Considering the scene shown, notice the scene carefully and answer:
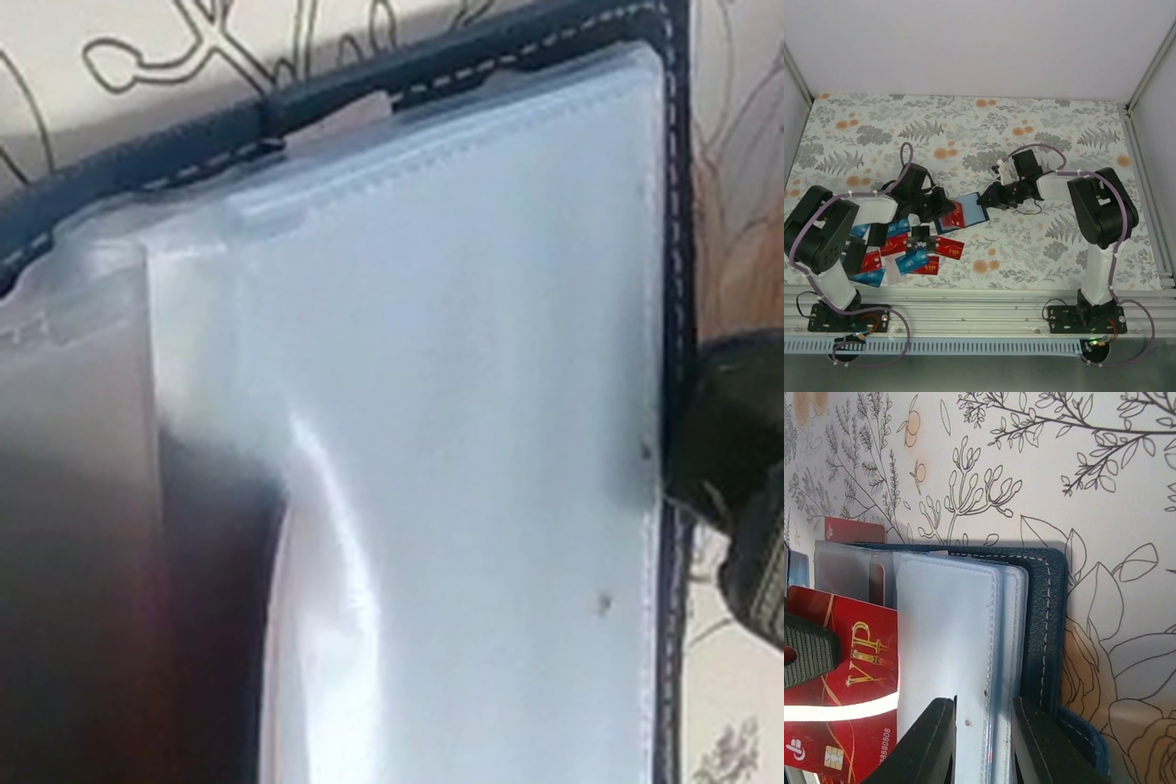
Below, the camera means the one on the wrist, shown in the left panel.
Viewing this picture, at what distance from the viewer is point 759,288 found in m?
0.19

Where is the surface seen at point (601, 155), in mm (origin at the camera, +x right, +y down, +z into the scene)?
(18, -21, 146)

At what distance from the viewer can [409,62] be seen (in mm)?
129

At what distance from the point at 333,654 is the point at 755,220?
81mm

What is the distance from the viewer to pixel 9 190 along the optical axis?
101mm

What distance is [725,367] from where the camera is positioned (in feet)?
0.54

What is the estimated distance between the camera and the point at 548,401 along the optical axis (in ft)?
0.48

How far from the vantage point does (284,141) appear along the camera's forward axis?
120mm

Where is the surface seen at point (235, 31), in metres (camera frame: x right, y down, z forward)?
(-0.011, -0.025, 0.113)

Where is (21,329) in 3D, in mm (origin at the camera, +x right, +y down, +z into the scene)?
(-23, -4, 98)

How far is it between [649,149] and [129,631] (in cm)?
7.1

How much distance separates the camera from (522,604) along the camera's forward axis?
15.0 cm

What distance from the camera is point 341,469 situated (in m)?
0.13

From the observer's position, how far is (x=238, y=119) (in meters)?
0.12

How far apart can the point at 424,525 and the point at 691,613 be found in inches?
2.66
